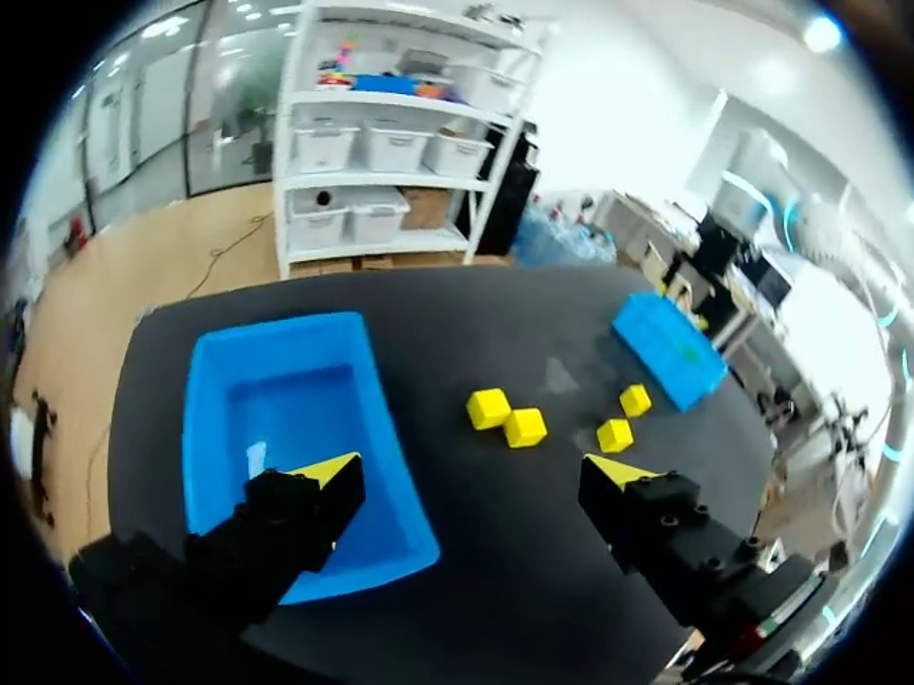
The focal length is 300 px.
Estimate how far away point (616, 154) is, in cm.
207.9
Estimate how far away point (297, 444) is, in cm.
23.9
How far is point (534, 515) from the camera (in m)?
0.26
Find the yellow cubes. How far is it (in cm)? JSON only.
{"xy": [524, 425], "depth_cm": 30.0}
